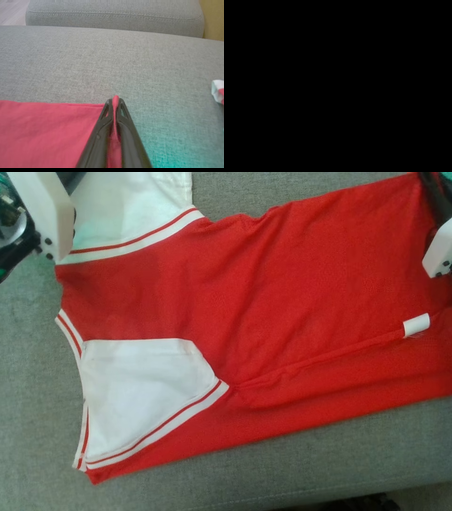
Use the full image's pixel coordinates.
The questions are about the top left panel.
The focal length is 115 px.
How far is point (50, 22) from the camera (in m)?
0.308
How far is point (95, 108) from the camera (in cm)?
10.3
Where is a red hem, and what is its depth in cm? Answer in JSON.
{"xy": [85, 105], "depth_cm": 10.5}
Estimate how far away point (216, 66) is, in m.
0.135
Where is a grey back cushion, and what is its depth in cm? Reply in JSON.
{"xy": [113, 14], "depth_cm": 28.5}
